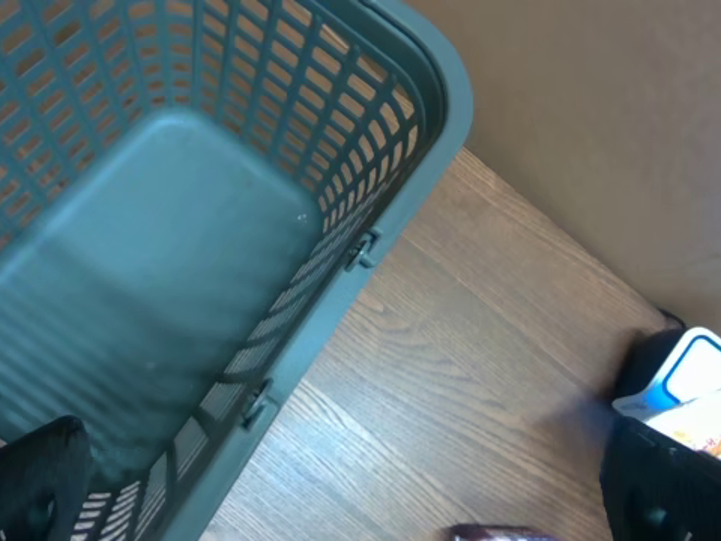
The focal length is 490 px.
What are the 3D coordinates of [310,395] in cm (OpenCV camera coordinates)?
(-5.5, 13.5, 52.4)

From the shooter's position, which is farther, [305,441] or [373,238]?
[305,441]

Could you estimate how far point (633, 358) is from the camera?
2.123ft

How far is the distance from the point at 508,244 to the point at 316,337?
17.77 inches

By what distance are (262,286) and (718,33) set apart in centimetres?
47.0

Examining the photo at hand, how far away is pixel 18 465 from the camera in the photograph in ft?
0.23

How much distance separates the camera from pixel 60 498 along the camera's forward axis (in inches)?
3.18

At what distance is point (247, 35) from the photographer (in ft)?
1.33

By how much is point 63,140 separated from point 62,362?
0.20 meters

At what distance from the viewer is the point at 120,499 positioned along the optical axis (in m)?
0.40

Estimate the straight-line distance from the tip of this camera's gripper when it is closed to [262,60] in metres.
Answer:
0.40

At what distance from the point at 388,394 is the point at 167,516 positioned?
0.35 meters

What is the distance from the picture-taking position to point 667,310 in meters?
0.69

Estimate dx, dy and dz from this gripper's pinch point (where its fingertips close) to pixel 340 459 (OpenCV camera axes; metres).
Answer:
(-0.016, 0.166, 0.420)

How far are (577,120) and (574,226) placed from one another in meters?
0.17

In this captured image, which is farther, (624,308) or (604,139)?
(624,308)

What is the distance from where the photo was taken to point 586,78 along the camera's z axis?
1.709 ft

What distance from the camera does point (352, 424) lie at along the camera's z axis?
20.82 inches

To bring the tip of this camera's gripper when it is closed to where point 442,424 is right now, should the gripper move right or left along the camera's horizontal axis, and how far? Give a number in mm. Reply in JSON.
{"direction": "right", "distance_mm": 98}

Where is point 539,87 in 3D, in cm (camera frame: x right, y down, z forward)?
(20.3, -20.7, 56.1)

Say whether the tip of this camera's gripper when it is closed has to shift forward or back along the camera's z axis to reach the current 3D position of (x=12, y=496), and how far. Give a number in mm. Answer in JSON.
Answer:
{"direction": "back", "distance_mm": 26}

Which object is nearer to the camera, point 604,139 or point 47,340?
point 47,340

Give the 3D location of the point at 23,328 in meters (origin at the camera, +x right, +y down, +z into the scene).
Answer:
(-0.316, 0.054, 0.439)

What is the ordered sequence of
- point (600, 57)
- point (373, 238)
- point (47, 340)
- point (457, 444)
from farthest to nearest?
point (457, 444) → point (600, 57) → point (47, 340) → point (373, 238)

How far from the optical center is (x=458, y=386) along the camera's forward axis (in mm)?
576

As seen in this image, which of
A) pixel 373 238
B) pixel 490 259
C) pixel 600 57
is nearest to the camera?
pixel 373 238

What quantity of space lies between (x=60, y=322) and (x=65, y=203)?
0.389 feet
